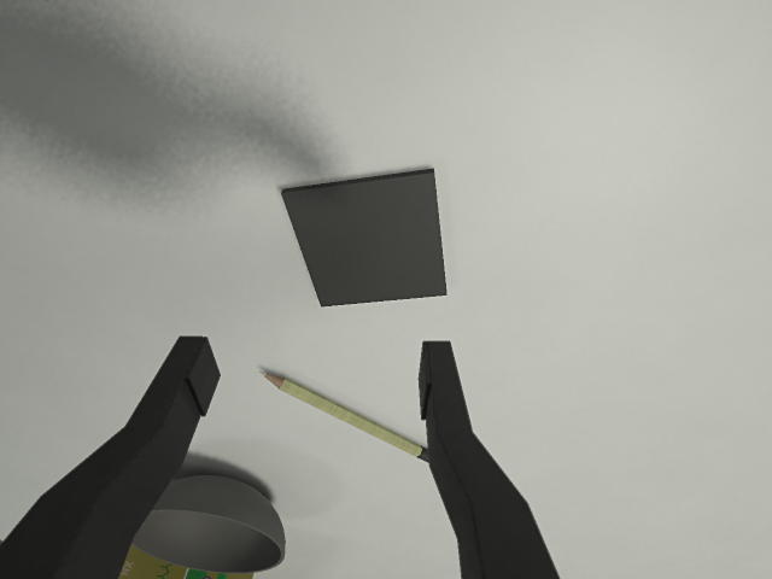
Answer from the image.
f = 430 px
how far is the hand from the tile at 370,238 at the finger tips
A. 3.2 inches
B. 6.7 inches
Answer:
A. 3.2 inches
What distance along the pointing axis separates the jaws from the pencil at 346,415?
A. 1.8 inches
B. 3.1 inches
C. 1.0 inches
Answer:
B. 3.1 inches
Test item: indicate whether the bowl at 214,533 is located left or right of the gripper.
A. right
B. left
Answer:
B. left
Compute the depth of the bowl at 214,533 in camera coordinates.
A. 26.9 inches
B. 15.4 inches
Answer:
B. 15.4 inches
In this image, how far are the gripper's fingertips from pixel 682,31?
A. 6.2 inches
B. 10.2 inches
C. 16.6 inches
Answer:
A. 6.2 inches
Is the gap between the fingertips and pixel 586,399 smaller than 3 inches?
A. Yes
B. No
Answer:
B. No
